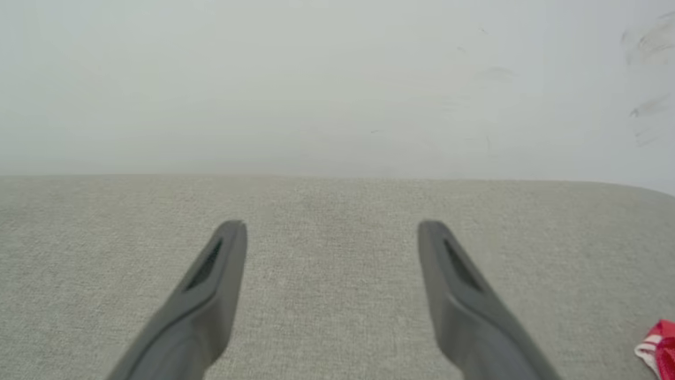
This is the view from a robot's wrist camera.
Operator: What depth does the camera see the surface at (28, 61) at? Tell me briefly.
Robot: The depth is 63.8 cm.
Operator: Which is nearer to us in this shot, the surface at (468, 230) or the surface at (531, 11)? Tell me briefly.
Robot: It's the surface at (468, 230).
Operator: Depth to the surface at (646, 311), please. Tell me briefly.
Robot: Its depth is about 29.5 cm.
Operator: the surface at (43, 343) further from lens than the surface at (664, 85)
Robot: No
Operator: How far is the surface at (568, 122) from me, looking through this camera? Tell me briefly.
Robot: Its depth is about 61.0 cm.
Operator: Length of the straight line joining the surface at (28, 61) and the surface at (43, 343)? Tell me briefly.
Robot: Close to 54.8 cm.
